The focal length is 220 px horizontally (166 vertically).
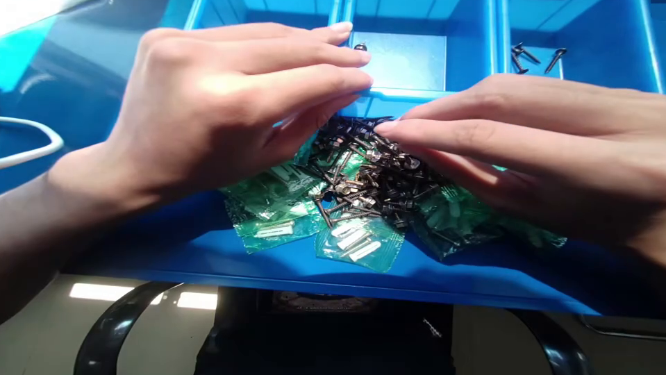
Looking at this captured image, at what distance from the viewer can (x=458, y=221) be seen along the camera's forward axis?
16.0cm

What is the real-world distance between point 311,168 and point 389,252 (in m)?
0.10

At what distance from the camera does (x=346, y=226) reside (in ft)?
0.53

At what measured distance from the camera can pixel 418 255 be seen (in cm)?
16.4

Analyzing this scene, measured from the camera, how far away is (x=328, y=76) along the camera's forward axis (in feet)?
0.27

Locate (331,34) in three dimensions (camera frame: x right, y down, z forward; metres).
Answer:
(-0.001, -0.114, 0.112)

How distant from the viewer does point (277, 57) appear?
7.8 centimetres

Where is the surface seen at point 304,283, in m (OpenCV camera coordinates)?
(-0.021, 0.090, 0.167)

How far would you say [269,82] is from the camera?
0.230ft

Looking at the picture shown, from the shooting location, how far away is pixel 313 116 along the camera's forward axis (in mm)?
112

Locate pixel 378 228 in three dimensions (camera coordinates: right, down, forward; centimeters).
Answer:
(3.2, 3.8, 16.3)

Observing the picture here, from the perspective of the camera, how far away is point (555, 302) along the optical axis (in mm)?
164

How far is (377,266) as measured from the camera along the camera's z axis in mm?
162
